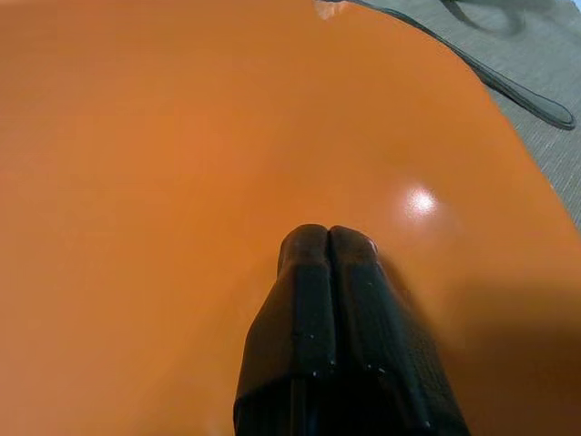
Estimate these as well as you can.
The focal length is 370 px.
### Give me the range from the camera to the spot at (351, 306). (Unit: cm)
6.4 centimetres.

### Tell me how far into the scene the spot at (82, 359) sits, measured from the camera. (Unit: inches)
3.4 inches.

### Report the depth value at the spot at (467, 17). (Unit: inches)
The camera is 9.2 inches from the spot at (467, 17).

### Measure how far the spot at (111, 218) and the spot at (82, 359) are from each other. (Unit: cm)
~3.6 centimetres

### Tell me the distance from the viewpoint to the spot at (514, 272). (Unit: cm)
I'd say 10.8 centimetres.

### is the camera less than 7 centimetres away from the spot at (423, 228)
no

